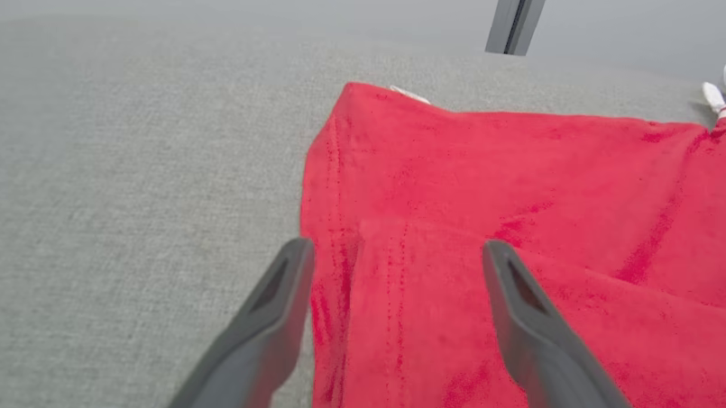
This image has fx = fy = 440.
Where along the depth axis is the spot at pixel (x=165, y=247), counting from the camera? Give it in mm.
179 mm
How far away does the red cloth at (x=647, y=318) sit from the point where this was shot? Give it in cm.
15.5 cm
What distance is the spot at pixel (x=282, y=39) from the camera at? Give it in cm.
34.7 cm
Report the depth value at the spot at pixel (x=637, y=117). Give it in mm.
280 mm
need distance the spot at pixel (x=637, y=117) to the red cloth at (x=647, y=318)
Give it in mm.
179 mm
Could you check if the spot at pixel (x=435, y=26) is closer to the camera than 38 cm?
no
